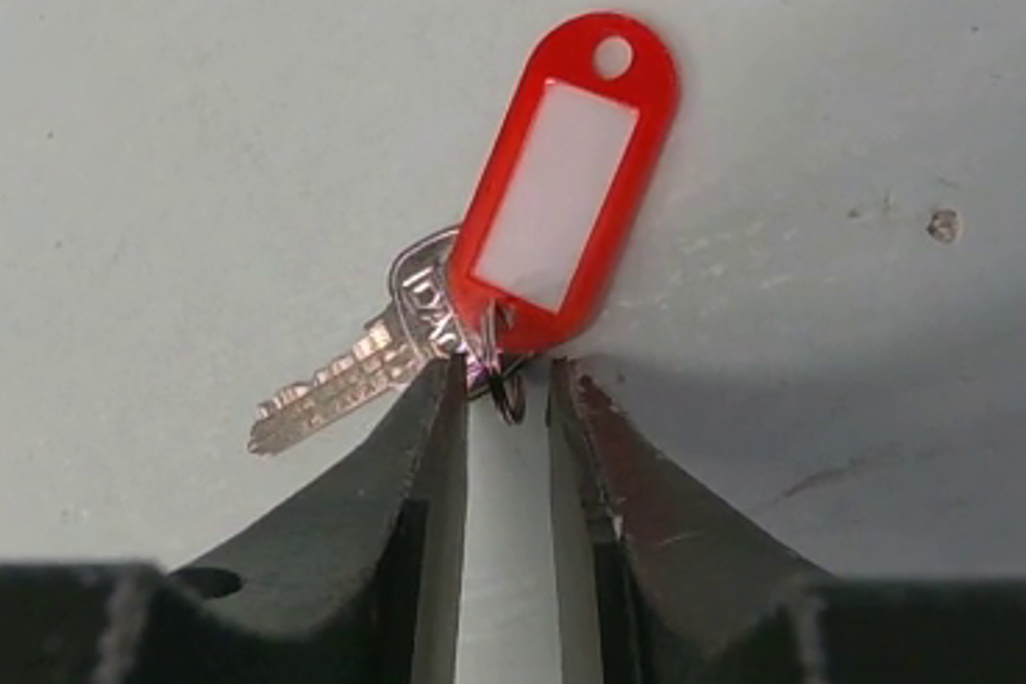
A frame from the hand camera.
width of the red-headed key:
0.9 in
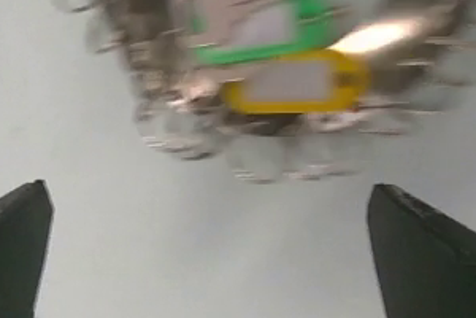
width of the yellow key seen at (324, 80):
0.8 in
